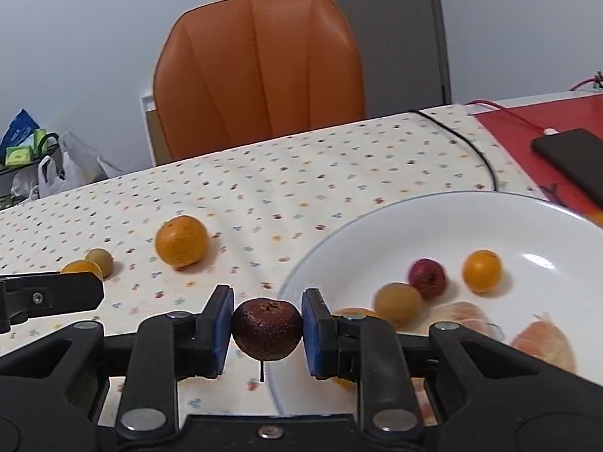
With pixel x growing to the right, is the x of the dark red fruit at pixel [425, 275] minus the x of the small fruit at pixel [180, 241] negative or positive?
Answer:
Positive
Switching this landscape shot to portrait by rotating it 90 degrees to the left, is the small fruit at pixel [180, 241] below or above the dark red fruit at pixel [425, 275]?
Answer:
Below
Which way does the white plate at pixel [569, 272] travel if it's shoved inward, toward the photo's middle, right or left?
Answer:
Left
